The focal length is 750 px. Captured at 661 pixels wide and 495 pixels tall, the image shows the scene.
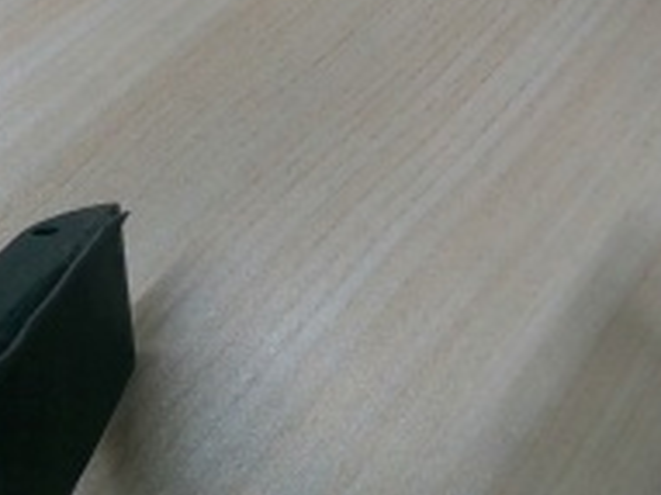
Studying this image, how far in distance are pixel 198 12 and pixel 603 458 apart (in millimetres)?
99

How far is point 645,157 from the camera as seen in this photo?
12.0cm

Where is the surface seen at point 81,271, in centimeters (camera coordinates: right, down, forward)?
(-2.6, 0.2, 7.9)

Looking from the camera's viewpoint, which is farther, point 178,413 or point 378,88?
point 378,88

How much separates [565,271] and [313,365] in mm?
40

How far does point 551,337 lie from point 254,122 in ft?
0.189

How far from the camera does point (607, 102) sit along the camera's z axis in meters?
0.124

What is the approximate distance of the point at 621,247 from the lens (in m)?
0.113

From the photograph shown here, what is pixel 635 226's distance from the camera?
0.115m

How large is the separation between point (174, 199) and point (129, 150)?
0.012m

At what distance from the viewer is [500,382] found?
0.105 metres

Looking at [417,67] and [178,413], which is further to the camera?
[417,67]

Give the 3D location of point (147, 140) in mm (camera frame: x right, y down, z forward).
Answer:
(-30, -18, 123)

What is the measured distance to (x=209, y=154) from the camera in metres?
0.121

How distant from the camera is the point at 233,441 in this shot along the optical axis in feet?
0.336

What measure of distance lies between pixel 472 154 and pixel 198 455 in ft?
0.201

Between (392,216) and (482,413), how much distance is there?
3.2 centimetres

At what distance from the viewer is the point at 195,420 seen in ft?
0.340

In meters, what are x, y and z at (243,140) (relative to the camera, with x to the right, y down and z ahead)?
(-0.014, -0.018, 0.122)

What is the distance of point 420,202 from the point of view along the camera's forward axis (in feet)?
0.382
